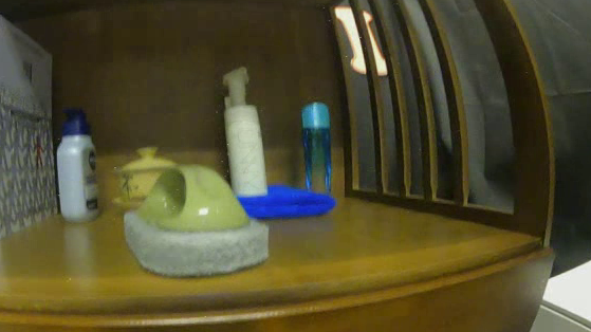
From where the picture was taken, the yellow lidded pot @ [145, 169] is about 13.1in away.
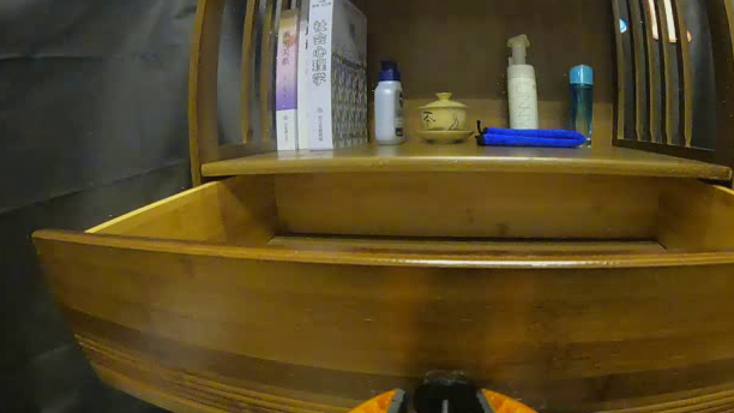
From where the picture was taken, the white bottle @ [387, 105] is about 21.2in away.
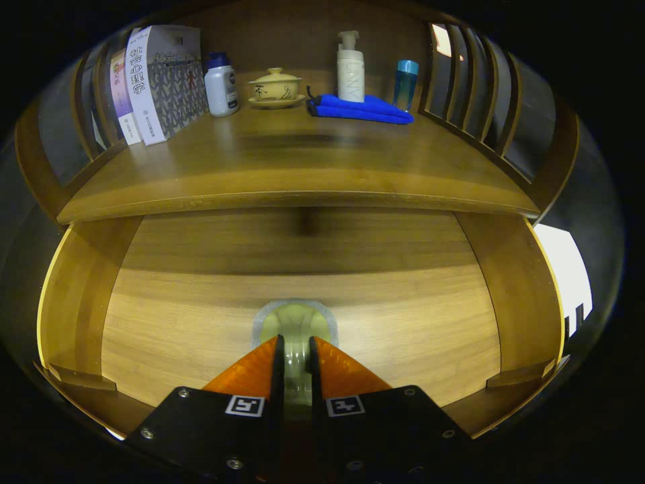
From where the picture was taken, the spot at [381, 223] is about 10.7in away.
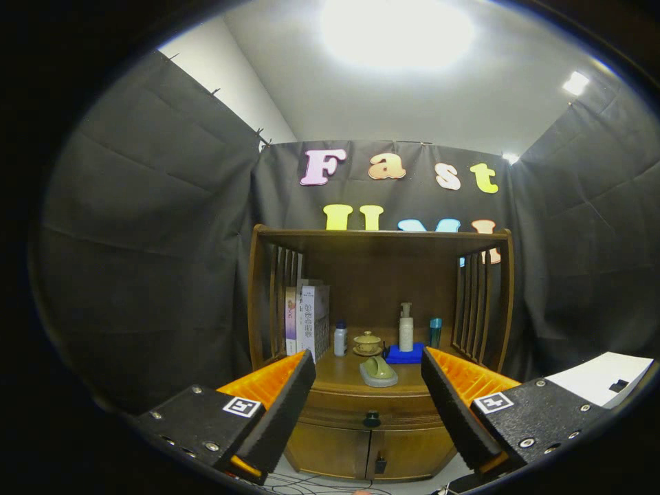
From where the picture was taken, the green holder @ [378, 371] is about 16.3in away.
